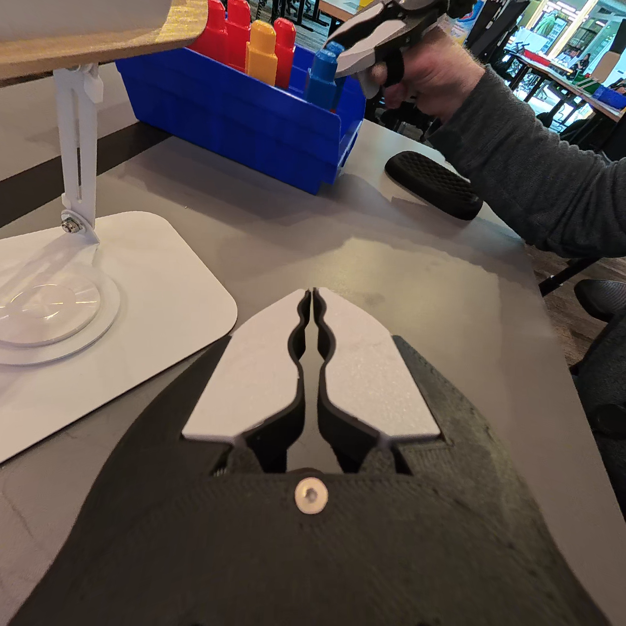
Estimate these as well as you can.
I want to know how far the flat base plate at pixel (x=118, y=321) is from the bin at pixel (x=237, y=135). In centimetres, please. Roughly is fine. I get 27 centimetres.
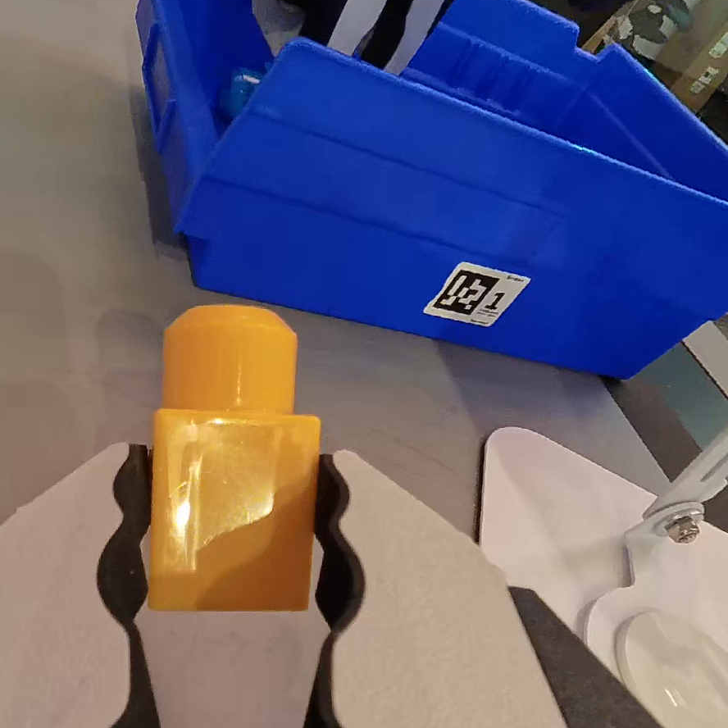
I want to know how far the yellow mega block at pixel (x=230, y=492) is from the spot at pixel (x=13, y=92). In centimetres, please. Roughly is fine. I get 31 centimetres.
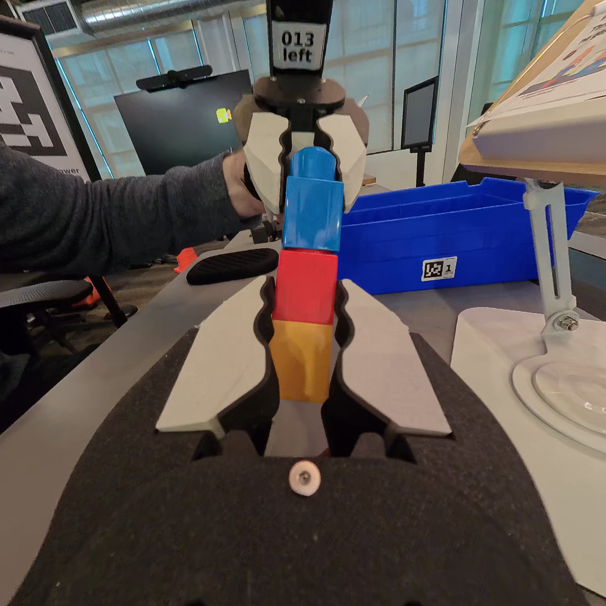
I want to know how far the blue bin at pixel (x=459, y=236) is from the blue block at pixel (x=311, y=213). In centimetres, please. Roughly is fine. I get 24 centimetres.
